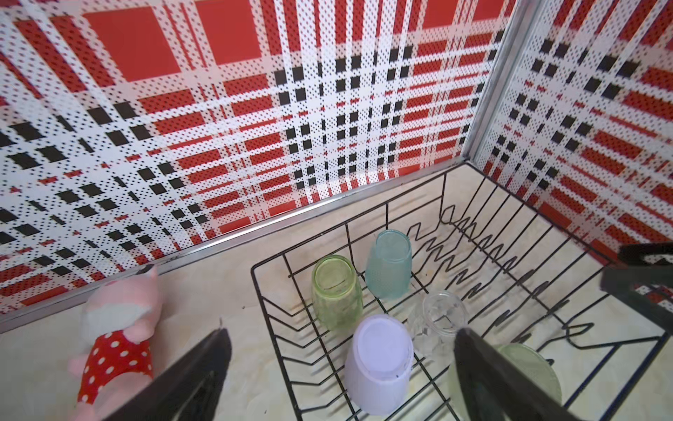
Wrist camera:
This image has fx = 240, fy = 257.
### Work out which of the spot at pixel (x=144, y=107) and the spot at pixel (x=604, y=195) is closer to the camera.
The spot at pixel (x=144, y=107).

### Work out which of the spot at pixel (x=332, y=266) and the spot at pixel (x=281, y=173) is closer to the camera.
The spot at pixel (x=332, y=266).

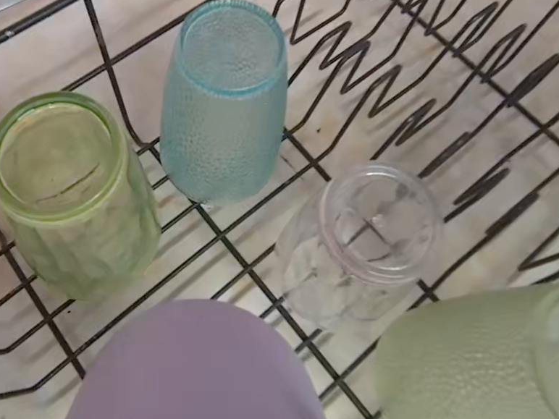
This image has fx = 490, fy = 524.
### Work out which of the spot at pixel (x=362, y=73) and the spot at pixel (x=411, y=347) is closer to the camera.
The spot at pixel (x=411, y=347).

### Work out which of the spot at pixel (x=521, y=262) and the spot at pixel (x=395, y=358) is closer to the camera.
The spot at pixel (x=395, y=358).

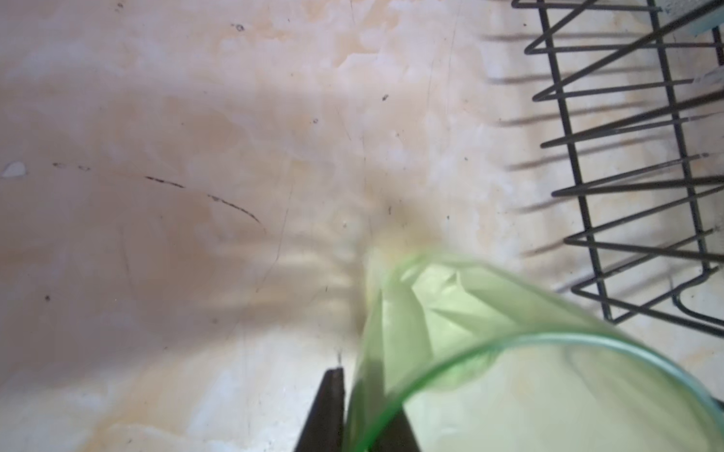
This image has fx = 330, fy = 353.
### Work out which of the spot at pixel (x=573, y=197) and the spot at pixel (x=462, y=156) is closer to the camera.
The spot at pixel (x=462, y=156).

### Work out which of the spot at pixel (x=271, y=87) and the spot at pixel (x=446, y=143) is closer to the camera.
The spot at pixel (x=271, y=87).

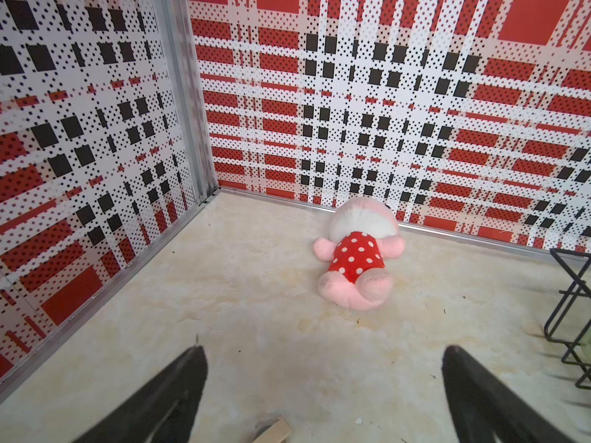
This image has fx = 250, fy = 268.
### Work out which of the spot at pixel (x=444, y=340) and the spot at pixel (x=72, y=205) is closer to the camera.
The spot at pixel (x=444, y=340).

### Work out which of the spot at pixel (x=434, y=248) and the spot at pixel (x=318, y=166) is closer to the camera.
The spot at pixel (x=434, y=248).

